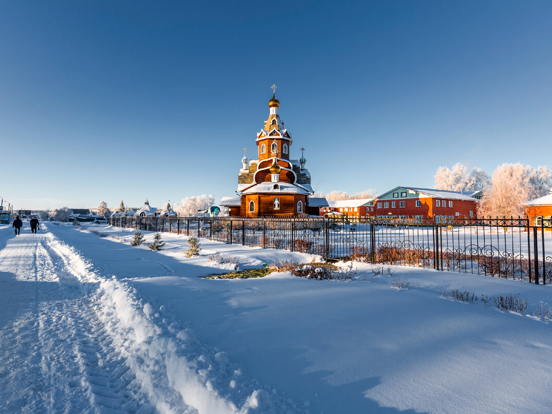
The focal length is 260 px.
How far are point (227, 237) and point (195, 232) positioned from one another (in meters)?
5.84

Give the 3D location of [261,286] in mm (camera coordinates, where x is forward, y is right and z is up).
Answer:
(5490, -322, -1683)

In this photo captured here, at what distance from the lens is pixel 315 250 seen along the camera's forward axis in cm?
1135

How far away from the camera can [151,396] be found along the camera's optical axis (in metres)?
2.42

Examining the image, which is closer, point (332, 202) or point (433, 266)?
point (433, 266)

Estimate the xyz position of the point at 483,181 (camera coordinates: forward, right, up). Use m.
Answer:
(66.64, 51.52, 6.18)

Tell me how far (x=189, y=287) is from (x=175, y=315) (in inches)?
65.5

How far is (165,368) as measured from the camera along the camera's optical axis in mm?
2729

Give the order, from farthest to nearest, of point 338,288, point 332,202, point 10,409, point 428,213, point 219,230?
point 332,202 > point 428,213 > point 219,230 > point 338,288 > point 10,409

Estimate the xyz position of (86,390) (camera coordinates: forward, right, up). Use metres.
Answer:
(2.50, -1.87, -1.82)

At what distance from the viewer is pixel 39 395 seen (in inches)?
94.9

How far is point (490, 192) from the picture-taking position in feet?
123

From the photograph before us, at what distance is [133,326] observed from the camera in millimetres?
3704

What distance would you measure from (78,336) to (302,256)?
8.01m

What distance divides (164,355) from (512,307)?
5519 millimetres

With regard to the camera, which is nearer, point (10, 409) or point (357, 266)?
point (10, 409)

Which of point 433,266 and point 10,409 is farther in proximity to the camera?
point 433,266

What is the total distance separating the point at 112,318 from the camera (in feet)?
13.7

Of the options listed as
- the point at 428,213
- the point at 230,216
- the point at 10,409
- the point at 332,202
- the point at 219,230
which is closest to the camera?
the point at 10,409

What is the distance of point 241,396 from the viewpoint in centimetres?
217

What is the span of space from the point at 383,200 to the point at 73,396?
5014 cm

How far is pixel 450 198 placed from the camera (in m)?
42.6

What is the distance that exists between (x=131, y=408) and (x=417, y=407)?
250cm
